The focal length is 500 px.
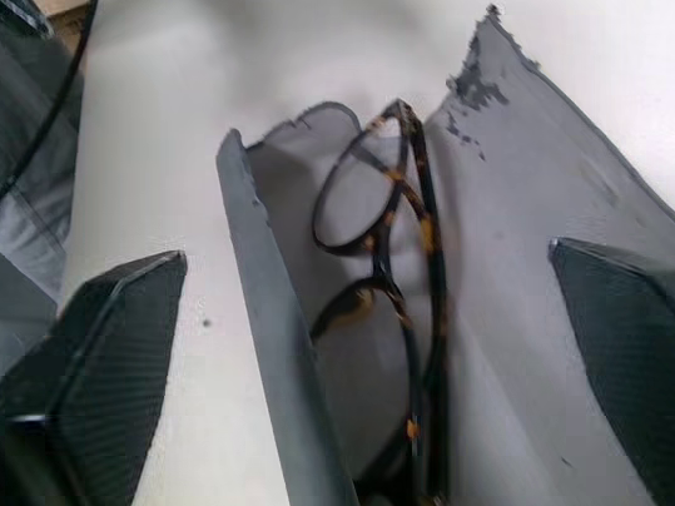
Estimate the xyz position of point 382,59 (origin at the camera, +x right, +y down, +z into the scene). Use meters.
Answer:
(0.021, -0.092, 0.232)

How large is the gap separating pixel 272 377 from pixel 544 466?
0.241 ft

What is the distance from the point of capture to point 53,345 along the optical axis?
0.061m

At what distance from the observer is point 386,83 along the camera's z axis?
22.1 centimetres

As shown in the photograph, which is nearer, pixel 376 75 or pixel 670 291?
pixel 670 291

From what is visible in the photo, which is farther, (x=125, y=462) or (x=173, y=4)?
(x=173, y=4)

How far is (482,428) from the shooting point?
0.138 m

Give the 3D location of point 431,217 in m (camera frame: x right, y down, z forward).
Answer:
(0.033, -0.013, 0.174)

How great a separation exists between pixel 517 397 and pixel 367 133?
117 mm

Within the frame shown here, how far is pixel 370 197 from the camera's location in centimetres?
18.9

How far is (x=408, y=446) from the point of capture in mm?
137

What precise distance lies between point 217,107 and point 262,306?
0.142 m

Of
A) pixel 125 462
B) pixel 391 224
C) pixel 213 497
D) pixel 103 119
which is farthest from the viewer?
pixel 103 119

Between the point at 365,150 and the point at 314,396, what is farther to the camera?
the point at 365,150

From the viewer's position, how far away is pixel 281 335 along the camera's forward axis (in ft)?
0.411

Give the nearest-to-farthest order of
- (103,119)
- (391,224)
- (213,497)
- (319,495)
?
(319,495) < (213,497) < (391,224) < (103,119)

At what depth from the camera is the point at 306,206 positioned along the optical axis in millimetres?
192

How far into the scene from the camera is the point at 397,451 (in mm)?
136

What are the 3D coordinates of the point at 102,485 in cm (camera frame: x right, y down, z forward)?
(-3.0, 3.0, 6.3)

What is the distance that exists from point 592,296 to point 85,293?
0.275 feet

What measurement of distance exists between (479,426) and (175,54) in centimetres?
24.8

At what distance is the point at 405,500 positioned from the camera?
12.9 cm
